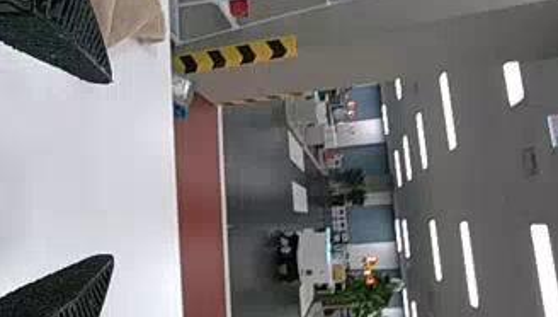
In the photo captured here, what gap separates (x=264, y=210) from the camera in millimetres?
4417

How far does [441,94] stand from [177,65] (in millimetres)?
5381

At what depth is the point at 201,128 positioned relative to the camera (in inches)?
106.08

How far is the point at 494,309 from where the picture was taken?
4.802 metres

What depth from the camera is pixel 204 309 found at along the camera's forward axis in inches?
95.68

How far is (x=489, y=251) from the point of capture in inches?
189.87

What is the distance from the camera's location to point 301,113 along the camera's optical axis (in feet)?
22.798

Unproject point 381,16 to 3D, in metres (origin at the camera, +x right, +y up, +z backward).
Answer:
(0.558, 0.776, -2.070)

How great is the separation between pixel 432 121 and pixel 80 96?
7604 mm

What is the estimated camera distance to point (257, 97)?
2.904 metres

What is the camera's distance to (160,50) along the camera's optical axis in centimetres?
50.0

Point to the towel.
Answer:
(126, 4)

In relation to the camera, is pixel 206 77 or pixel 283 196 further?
pixel 283 196

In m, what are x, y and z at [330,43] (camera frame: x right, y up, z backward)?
(0.289, 0.650, -2.129)

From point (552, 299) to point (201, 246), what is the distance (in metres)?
3.092

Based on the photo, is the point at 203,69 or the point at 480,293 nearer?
the point at 203,69

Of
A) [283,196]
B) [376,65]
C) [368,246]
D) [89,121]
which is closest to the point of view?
[89,121]

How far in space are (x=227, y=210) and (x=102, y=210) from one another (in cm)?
278.1
